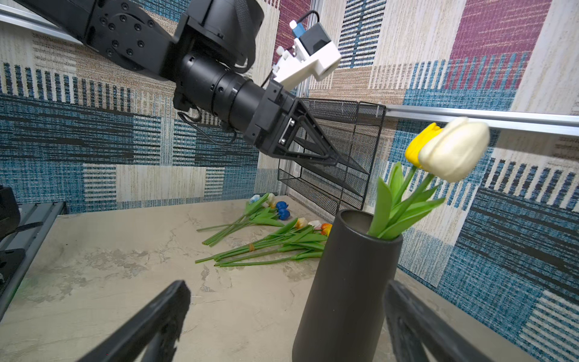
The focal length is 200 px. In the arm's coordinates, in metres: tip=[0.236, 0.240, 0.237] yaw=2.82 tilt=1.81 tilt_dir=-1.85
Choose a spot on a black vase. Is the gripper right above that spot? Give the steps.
Black vase: pixel (342, 317)
Spot straight below the gripper: below the image
Error right in the image: about 0.081 m
Error up in the image: about 0.096 m
Image right, in the arm's axes = (cos(yaw), sin(yaw)) = (cos(2.82), sin(2.82)) = (-0.949, 0.316)
Image up, in the arm's axes = (-sin(yaw), cos(yaw)) = (-0.316, -0.949)
Move = error right * image right + error up * image up = 0.081 * (-0.949, 0.316) + 0.096 * (-0.316, -0.949) = (-0.107, -0.066) m
Goal = tip + move = (0.236, 0.240) + (-0.107, -0.066) = (0.129, 0.174) m
Length of the move = sqrt((-0.107)^2 + (-0.066)^2) = 0.126 m
Lined up (within 0.02 m)? 0.126 >= 0.02, so no
